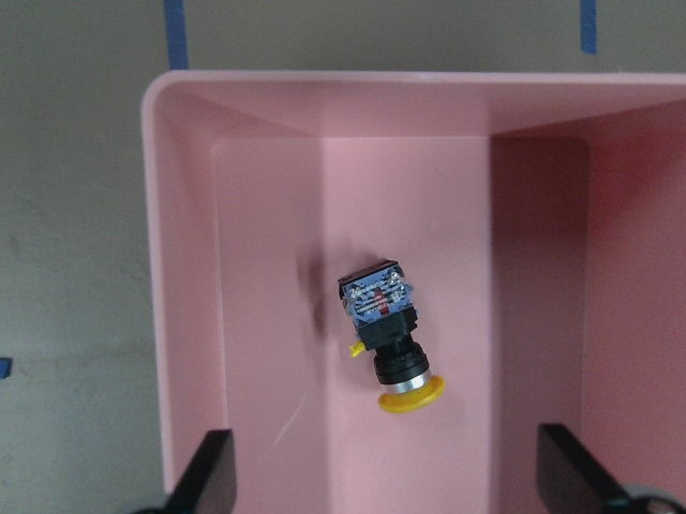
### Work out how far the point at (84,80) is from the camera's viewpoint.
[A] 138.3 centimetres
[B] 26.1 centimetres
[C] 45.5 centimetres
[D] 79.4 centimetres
B

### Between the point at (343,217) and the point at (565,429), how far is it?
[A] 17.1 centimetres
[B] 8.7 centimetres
A

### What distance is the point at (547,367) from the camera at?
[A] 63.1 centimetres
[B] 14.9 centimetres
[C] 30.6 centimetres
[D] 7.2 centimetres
C

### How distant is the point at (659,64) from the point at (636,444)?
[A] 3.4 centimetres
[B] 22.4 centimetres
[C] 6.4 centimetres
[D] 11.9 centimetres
B

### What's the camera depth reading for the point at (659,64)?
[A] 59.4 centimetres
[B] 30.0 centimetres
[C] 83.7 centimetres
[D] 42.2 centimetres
B

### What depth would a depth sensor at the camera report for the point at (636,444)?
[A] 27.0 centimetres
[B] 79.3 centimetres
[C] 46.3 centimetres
A

